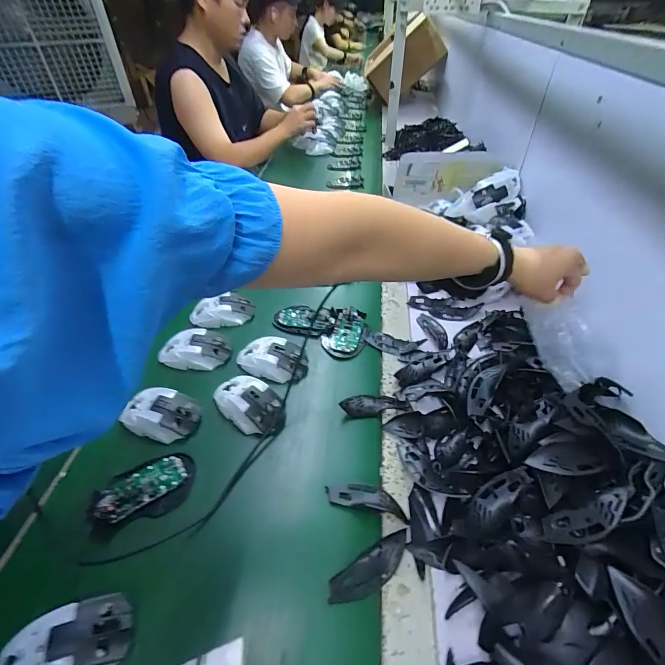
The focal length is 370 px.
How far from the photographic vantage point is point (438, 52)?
168.0cm

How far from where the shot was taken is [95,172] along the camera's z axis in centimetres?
17.1

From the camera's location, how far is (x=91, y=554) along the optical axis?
0.489 meters

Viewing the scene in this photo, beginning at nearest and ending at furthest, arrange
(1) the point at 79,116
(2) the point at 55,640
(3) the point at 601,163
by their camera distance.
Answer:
(1) the point at 79,116 < (2) the point at 55,640 < (3) the point at 601,163

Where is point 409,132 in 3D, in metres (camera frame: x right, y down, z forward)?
(0.287, -0.749, 1.371)

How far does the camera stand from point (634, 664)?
11.92 inches

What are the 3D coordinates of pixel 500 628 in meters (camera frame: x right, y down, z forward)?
(0.151, 0.265, 0.329)

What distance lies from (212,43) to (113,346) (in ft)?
4.462

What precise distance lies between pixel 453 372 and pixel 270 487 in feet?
1.105

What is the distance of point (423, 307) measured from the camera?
0.701 meters

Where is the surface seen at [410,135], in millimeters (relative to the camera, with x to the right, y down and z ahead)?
(289, -731, 1358)

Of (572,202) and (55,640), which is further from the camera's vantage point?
(572,202)

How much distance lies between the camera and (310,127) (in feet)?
4.229

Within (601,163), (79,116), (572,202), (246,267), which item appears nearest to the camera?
(79,116)

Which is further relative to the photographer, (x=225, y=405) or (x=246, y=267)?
(x=225, y=405)

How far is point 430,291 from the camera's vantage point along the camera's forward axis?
733 mm

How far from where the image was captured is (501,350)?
1.822 feet

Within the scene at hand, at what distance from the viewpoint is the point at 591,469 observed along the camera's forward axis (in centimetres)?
37.9

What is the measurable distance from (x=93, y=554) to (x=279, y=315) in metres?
0.439

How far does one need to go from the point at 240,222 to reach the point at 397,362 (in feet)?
1.395

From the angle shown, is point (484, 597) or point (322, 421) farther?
point (322, 421)

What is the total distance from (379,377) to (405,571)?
0.274 m

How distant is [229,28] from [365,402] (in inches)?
50.51
